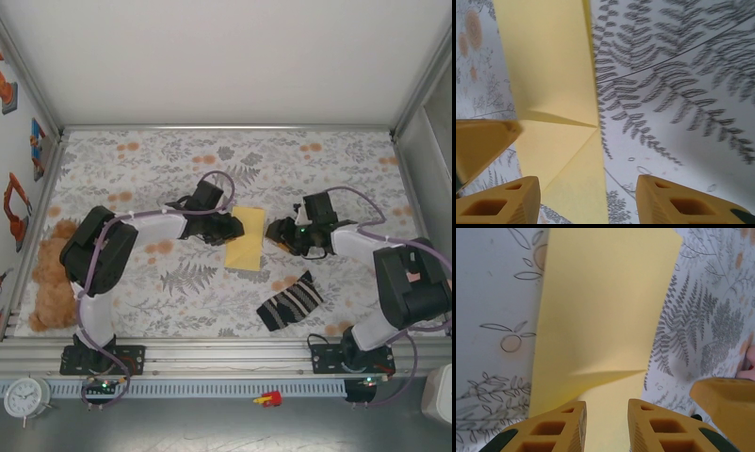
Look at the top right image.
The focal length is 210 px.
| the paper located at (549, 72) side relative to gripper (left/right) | Left |
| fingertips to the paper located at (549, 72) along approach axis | 0.078 meters |
